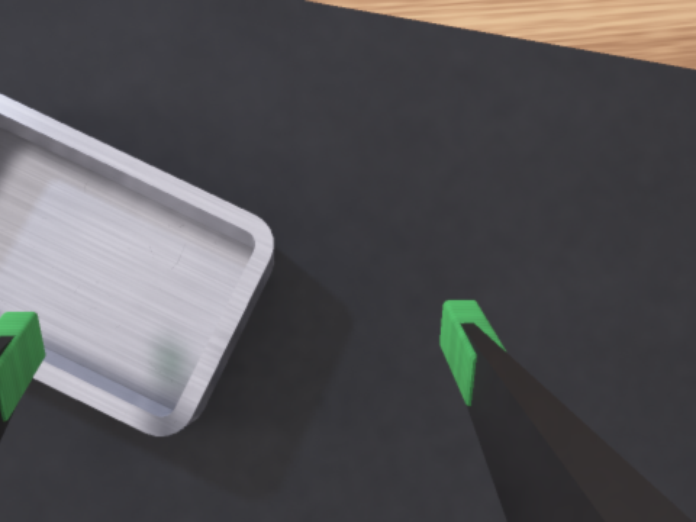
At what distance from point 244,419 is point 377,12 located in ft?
0.609

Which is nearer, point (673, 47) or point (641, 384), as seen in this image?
point (641, 384)

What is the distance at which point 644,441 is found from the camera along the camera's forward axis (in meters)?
0.275

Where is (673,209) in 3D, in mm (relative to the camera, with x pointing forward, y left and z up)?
(292, -140, 22)

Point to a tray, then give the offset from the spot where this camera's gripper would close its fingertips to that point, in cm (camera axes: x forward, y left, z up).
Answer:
(61, 254), offset (9.7, 9.0, 2.0)

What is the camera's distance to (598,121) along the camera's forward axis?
295 millimetres

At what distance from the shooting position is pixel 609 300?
28.3 cm

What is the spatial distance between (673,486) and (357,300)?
14.7cm

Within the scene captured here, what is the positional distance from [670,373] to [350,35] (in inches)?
7.76

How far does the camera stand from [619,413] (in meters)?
0.275

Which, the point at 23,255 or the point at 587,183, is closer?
the point at 23,255

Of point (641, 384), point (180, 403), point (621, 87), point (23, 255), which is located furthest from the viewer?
point (621, 87)

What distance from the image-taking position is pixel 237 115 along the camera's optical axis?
0.279 meters

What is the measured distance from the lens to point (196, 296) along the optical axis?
0.262m

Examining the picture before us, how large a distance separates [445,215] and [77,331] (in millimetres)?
159

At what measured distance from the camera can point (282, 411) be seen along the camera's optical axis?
0.262 meters

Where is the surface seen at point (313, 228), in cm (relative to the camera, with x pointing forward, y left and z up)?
(27.5, 1.4, 1.4)

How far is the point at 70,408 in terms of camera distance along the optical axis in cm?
25.3
